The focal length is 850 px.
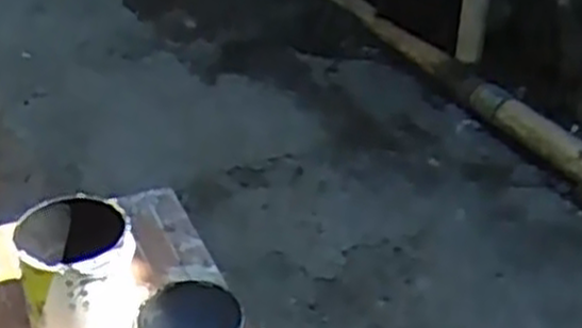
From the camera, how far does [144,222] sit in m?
1.641

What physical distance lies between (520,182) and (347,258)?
0.737 m

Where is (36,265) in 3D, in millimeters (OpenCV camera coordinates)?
(-388, 155, 1283)

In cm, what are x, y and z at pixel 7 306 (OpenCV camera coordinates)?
(-49.4, 24.8, 146.9)

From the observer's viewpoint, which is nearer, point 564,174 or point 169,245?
point 169,245

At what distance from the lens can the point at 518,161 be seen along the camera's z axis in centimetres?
289.4

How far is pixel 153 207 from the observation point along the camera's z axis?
168.2cm

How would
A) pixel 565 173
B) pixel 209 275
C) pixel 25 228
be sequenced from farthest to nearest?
pixel 565 173
pixel 209 275
pixel 25 228

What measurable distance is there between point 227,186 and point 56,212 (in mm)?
1121

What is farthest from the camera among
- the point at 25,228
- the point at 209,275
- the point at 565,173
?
the point at 565,173

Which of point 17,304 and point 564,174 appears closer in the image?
point 17,304

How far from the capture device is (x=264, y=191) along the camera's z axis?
8.128 feet

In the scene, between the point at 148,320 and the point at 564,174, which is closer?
the point at 148,320

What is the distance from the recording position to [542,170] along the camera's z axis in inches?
111.87

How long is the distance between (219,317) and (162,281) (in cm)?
18.3

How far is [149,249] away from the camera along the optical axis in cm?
159.6

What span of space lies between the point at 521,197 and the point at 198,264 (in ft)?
4.830

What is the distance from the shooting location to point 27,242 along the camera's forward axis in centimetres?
131.4

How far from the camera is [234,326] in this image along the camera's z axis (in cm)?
141.4

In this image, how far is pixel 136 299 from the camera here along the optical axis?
145.7 cm

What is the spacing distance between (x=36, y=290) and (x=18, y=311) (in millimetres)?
173

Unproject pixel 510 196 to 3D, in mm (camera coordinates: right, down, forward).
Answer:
(694, 102, 2737)

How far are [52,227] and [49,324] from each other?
16.3 cm
